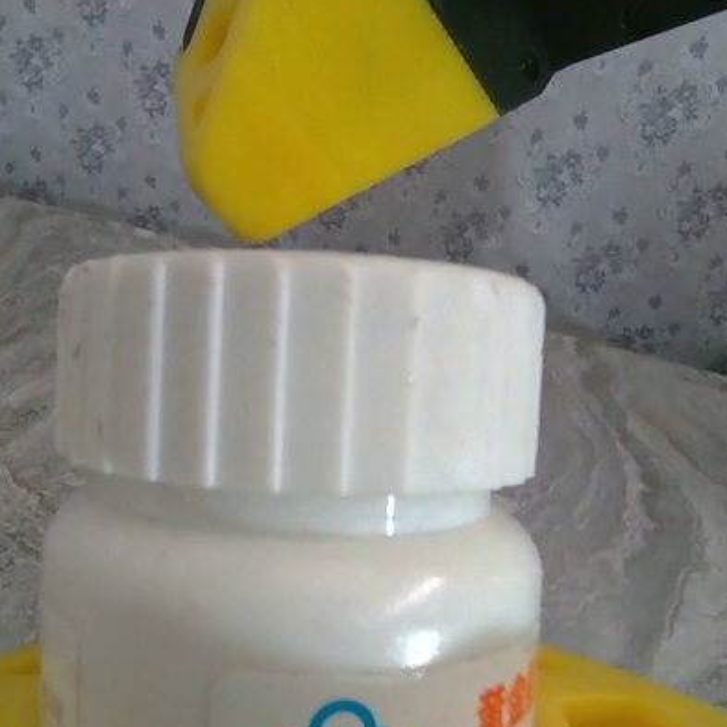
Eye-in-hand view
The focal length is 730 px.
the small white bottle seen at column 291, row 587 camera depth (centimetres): 4.6
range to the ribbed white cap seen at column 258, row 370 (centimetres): 4.6
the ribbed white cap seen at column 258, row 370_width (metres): 0.015
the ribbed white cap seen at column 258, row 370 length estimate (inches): 1.5
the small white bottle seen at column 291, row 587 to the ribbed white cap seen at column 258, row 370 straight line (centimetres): 1.4
